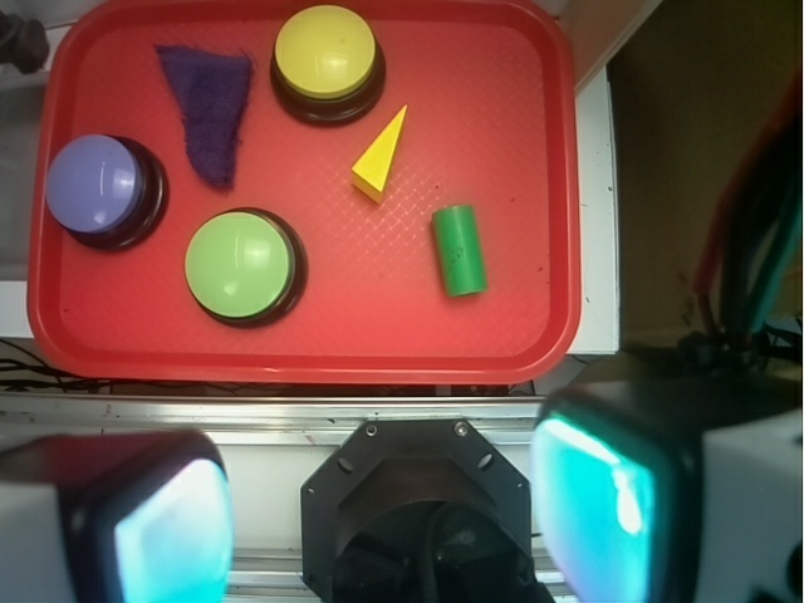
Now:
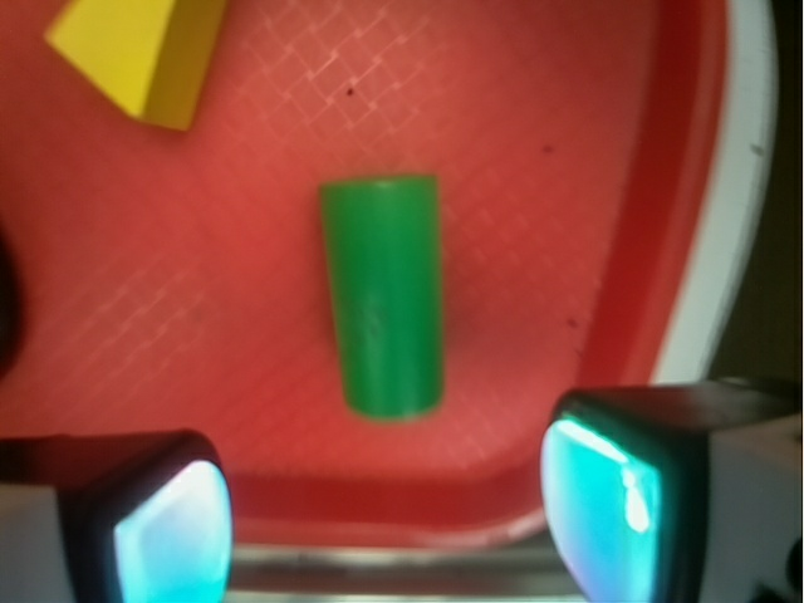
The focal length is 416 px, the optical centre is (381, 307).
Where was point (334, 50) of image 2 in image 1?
[430, 174]
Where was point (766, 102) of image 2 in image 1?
[607, 168]
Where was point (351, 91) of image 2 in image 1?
[437, 186]
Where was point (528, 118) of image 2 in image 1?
[503, 189]
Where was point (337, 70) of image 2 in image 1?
[431, 180]
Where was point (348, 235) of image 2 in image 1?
[446, 225]
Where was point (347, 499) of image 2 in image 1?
[450, 363]
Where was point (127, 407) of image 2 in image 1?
[347, 321]
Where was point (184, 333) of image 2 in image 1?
[375, 283]
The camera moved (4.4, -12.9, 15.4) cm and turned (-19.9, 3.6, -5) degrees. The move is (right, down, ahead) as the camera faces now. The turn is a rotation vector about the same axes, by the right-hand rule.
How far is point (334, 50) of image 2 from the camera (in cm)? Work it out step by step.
Match in image 1: (430, 174)
Lens distortion: small
With the camera's turn undone = (430, 174) rotated by (19.9, -3.6, 5) degrees = (431, -7)
Parallax in x = 431 − 334 = 97 px
Pixels from centre = 431 − 381 = 50 px
Depth = (focal length × move right − pixels from centre × move ahead) / parallax = (416 × 4.4 − 50 × 15.4) / 97 = (1830.4 − 770) / 97 = 1060.4 / 97 = 10.9 cm
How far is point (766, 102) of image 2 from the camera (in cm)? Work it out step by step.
Match in image 1: (607, 168)
Lens distortion: too large to triangulate
Depth ≈ 12.0 cm
